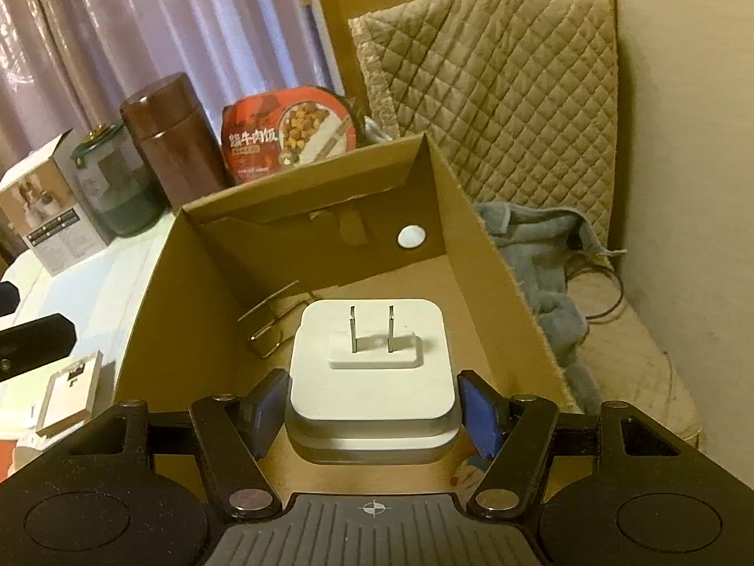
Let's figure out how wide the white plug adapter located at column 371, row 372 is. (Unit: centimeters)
Approximately 4.9 cm
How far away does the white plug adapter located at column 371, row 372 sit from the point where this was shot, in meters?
Approximately 0.125 m
